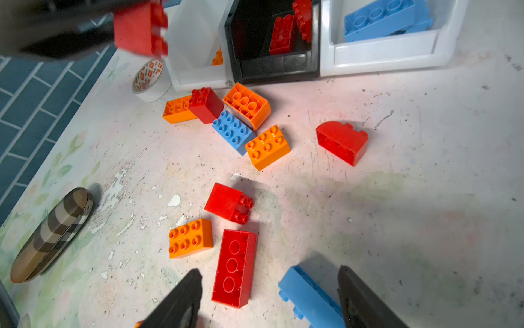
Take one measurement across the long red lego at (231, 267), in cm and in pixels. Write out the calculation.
True size: about 3.7 cm
Edge pixels: (217, 265), (252, 271)
Size in pixels = sqrt((252 - 217)^2 + (271 - 265)^2) = 36 px
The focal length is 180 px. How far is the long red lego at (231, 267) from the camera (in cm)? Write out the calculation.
Distance = focal length * true size / size in pixels = 180 * 3.7 / 36 = 18.5 cm
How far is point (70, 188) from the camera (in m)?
0.381
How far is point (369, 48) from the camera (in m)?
0.198
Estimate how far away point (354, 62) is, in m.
0.206
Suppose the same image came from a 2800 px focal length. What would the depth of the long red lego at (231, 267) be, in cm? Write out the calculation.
Distance = focal length * true size / size in pixels = 2800 * 3.7 / 36 = 287.8 cm
